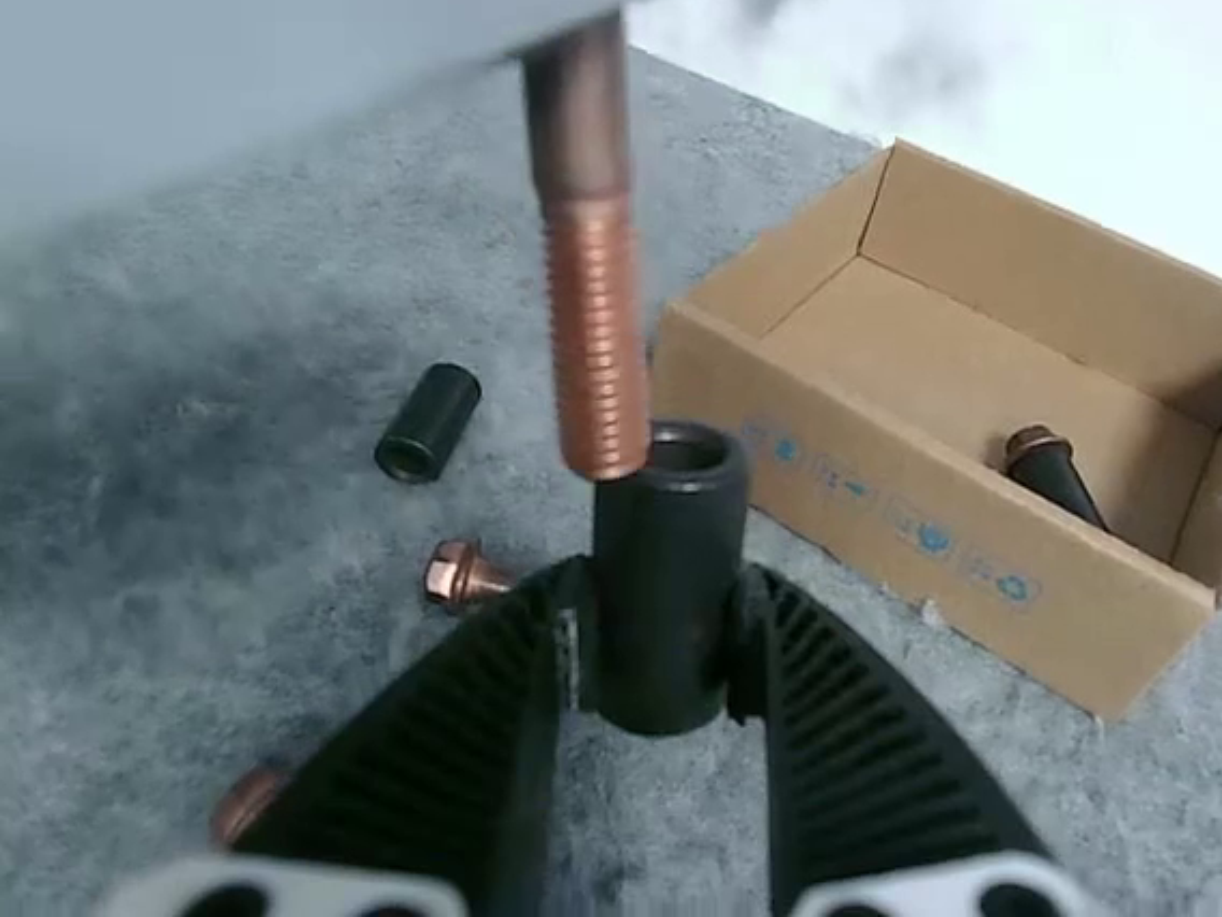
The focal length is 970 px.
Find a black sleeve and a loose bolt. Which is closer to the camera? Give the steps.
Black sleeve: at (670, 513), depth ≈ 11.6 cm
Loose bolt: at (457, 573), depth ≈ 22.9 cm
Depths: 11.6 < 22.9
Answer: black sleeve
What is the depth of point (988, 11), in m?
0.424
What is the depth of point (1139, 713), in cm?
24.7
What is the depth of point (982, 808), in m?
0.085
